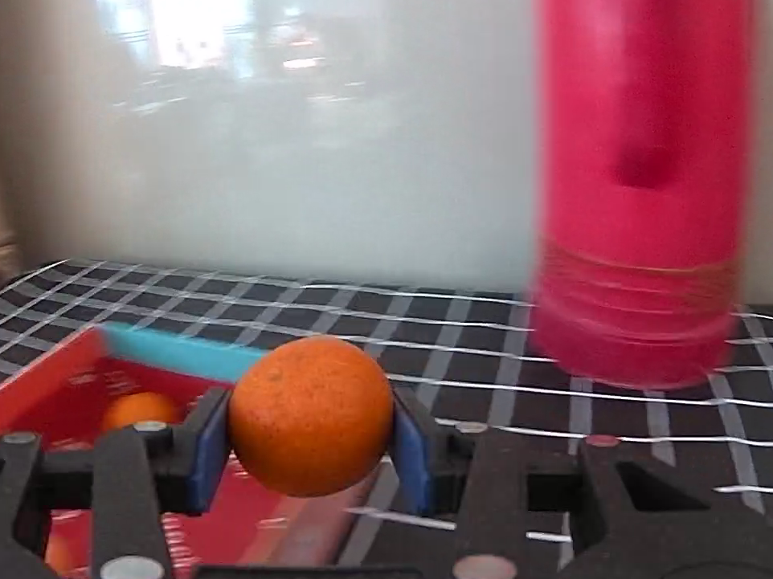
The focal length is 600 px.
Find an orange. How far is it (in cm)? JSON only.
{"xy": [309, 416], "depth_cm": 11.3}
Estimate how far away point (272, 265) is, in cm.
55.8
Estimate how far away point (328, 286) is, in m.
0.50
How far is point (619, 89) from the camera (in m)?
0.26
